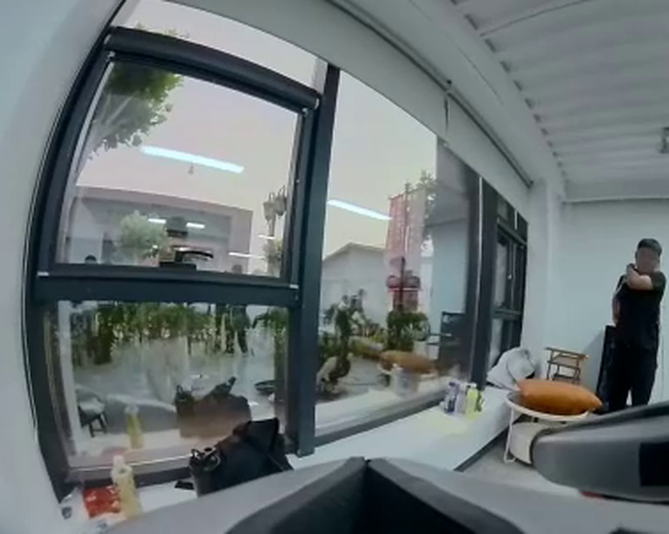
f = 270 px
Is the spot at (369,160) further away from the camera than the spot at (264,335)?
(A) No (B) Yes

B

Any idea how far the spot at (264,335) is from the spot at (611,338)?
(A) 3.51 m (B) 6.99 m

A

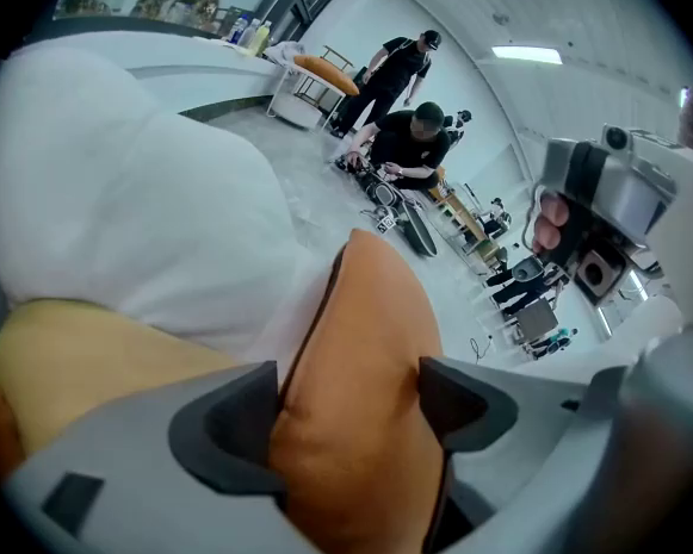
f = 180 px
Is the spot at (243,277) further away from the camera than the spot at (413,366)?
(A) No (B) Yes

B

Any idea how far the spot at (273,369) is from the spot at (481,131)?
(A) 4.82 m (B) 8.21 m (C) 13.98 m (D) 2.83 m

A

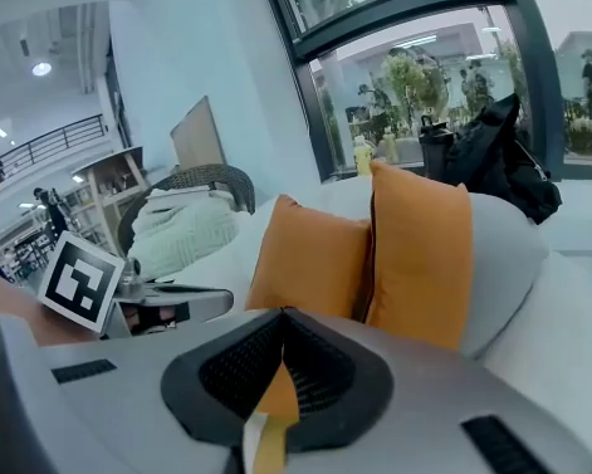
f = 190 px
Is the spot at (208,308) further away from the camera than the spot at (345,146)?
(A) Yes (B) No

B

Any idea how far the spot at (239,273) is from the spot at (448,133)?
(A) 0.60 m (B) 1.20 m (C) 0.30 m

A

